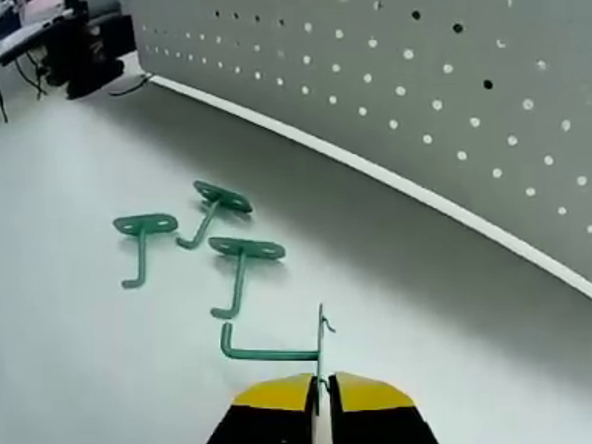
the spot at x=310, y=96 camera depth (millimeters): 242
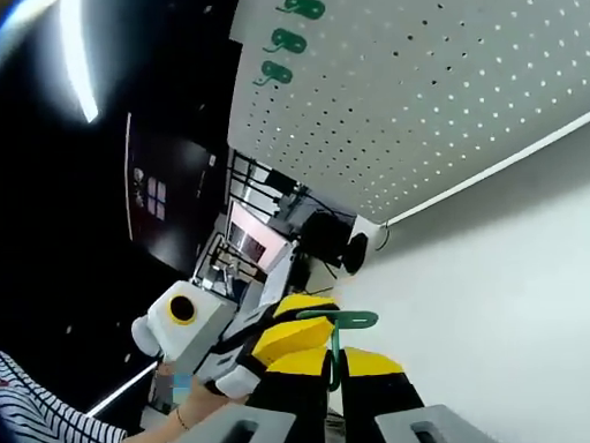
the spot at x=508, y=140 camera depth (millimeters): 199
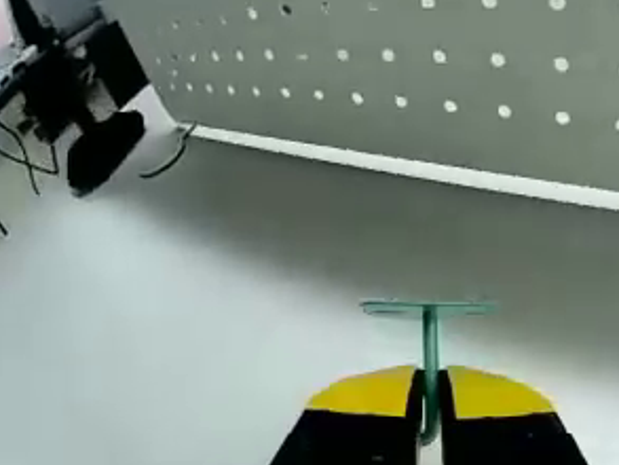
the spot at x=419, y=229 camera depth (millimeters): 216
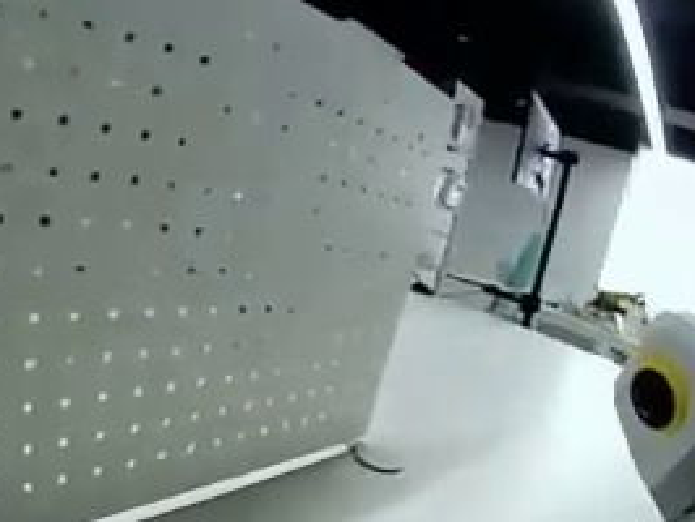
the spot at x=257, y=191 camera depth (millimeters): 366
